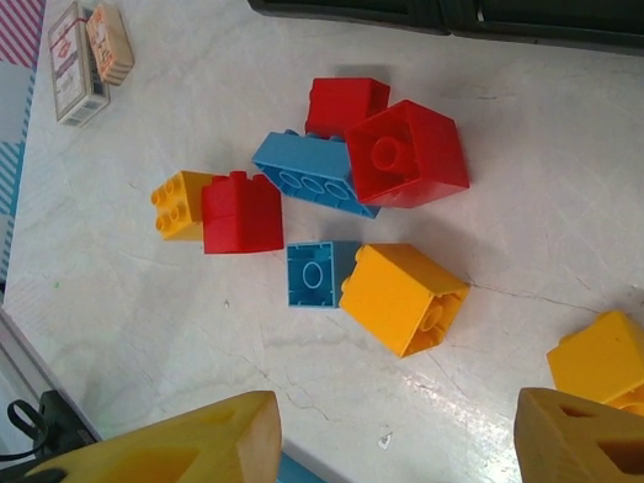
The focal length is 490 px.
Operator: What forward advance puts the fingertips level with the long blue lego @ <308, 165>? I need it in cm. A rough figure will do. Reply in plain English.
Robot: Moving straight along its axis, the tool tip reaches the level of the long blue lego @ <308, 165> after 14 cm.
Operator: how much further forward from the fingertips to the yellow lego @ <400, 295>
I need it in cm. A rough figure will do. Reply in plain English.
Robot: Along where the gripper points, the separation between its tips and the yellow lego @ <400, 295> is 10 cm.
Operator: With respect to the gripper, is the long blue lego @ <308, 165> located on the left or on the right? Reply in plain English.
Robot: To bring the tool in line with the long blue lego @ <308, 165>, nudge it left.
